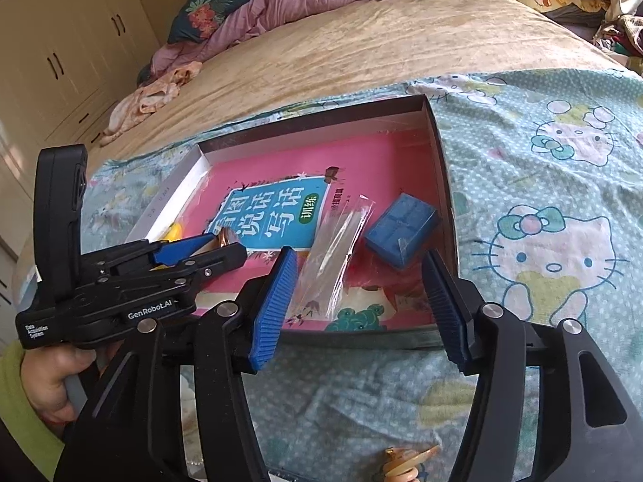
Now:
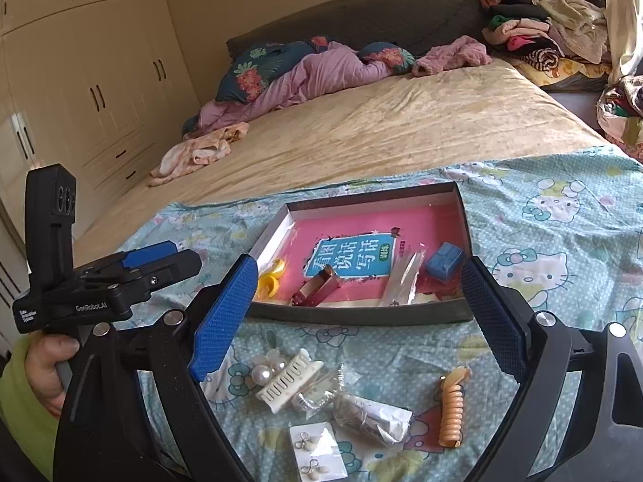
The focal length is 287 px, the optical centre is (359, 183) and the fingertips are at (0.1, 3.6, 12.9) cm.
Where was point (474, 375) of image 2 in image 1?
[446, 451]
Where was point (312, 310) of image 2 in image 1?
[190, 304]
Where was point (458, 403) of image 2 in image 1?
out of view
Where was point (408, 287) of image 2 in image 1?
[332, 277]
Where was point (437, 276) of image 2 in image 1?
[386, 259]
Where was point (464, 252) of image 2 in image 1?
[438, 213]
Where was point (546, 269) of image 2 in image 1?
[583, 247]
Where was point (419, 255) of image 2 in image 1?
[356, 217]
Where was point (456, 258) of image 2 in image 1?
[423, 226]
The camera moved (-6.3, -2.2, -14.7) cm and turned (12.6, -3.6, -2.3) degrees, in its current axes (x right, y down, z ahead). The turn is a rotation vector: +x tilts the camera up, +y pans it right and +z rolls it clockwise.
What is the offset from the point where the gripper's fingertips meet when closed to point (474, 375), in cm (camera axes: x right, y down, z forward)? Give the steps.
Match in image 1: (446, 451)
Lens distortion: too large to triangulate
Depth by eye ≈ 20.2 cm
Right of the camera ≈ 10.5 cm
Down from the camera ≈ 17.5 cm
Offset = (right, down, depth) − fingertips = (10.5, 17.5, 20.2) − (0.1, 3.6, 12.9) = (10.4, 13.9, 7.3) cm
Between the fingers? no
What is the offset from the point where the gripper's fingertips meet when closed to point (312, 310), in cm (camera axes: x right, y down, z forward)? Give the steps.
Match in image 1: (190, 304)
Lens distortion: too large to triangulate
Depth by eye ≈ 28.2 cm
Right of the camera ≈ -5.0 cm
Down from the camera ≈ 13.6 cm
Offset = (right, down, depth) − fingertips = (-5.0, 13.6, 28.2) − (0.1, 3.6, 12.9) = (-5.1, 10.0, 15.3) cm
Between the fingers? no
